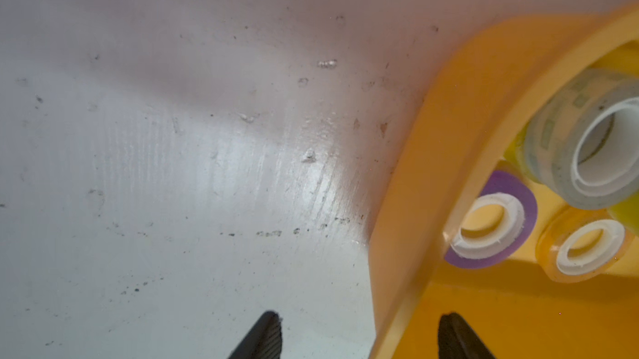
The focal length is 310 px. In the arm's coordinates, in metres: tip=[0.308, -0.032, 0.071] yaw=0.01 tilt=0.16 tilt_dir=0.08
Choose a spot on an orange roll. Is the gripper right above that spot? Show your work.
Orange roll: pixel (574, 223)
Where the gripper would land: (336, 210)
Offset right in the image ≈ 0.126 m
Offset up in the image ≈ -0.014 m
Image right, in the arm's axes = (cos(yaw), sin(yaw)) = (cos(0.01), sin(0.01)) = (1.000, 0.010)
Image up, in the arm's axes = (-sin(yaw), cos(yaw)) = (-0.010, 1.000)
Move = offset right × image right + offset up × image up = 0.126 × (1.000, 0.010) + (-0.014) × (-0.010, 1.000) = (0.126, -0.013) m
Target = tip + move = (0.308, -0.032) + (0.126, -0.013) = (0.434, -0.045) m
Distance to move = √(0.126² + (-0.013)²) = 0.127 m
Lined up (within 0.02 m)? 0.127 ≥ 0.02, so no
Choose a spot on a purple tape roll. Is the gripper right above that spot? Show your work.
Purple tape roll: pixel (504, 183)
Where the gripper would land: (336, 210)
Offset right in the image ≈ 0.079 m
Offset up in the image ≈ 0.013 m
Image right, in the arm's axes = (cos(yaw), sin(yaw)) = (cos(0.01), sin(0.01)) = (1.000, 0.010)
Image up, in the arm's axes = (-sin(yaw), cos(yaw)) = (-0.010, 1.000)
Move = offset right × image right + offset up × image up = 0.079 × (1.000, 0.010) + 0.013 × (-0.010, 1.000) = (0.079, 0.014) m
Target = tip + move = (0.308, -0.032) + (0.079, 0.014) = (0.387, -0.018) m
Distance to move = √(0.079² + 0.014²) = 0.080 m
Lined up (within 0.02 m)? 0.080 ≥ 0.02, so no
